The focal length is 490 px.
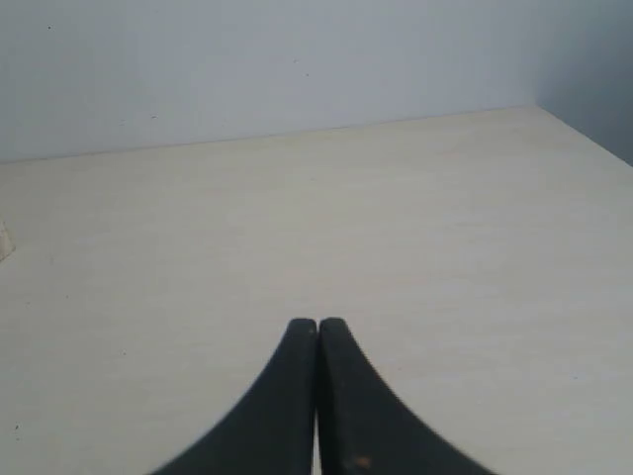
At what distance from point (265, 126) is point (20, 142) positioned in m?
0.31

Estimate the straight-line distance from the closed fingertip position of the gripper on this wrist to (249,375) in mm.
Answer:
227

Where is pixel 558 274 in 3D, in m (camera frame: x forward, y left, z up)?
(0.394, -0.195, -0.044)

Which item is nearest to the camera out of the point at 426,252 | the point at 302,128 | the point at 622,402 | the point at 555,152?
the point at 622,402

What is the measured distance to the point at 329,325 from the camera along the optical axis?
11.1cm

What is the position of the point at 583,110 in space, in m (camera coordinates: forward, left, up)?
(0.700, -0.381, 0.155)

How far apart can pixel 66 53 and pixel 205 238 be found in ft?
0.96

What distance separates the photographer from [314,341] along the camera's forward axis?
0.334ft

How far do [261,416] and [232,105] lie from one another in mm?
587

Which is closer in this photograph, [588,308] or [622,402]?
[622,402]

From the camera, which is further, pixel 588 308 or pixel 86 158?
pixel 86 158

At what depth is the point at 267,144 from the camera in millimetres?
636

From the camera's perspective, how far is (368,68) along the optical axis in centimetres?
61.9

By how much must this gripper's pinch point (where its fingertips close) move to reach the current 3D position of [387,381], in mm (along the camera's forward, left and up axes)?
(198, -45, -72)

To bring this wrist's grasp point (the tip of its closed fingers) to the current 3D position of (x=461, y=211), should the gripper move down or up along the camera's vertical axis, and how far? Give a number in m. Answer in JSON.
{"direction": "up", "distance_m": 0.041}

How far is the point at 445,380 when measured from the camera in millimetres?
317

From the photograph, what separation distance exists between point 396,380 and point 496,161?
331 millimetres

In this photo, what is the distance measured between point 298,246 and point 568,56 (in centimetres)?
46.5

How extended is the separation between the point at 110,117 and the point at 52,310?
304 mm

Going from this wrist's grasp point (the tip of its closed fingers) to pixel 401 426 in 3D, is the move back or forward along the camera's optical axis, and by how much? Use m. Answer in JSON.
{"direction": "back", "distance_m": 0.047}

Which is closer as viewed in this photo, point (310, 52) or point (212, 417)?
point (212, 417)

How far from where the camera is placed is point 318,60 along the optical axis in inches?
23.81

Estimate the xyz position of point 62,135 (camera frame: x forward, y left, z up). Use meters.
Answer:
(0.626, 0.321, 0.107)

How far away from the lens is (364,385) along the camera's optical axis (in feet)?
0.28

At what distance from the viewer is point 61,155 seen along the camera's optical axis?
641 millimetres

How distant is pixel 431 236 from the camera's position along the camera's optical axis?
0.45 meters

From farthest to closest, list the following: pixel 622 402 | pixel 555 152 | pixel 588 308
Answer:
pixel 555 152 > pixel 588 308 > pixel 622 402
